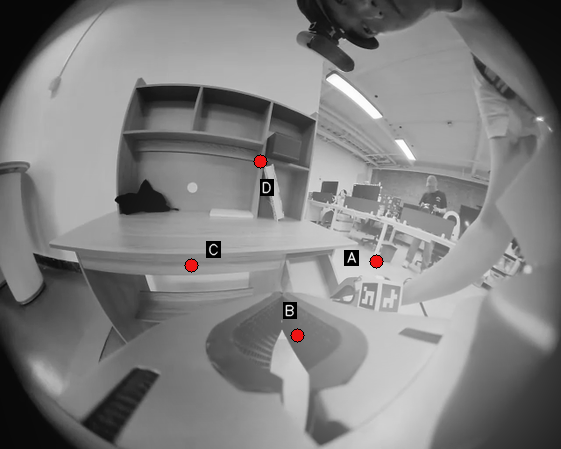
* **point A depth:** 218.4 centimetres
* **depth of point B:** 8.3 centimetres
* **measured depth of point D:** 56.1 centimetres
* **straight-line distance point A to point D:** 272.7 centimetres
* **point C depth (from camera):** 26.7 centimetres
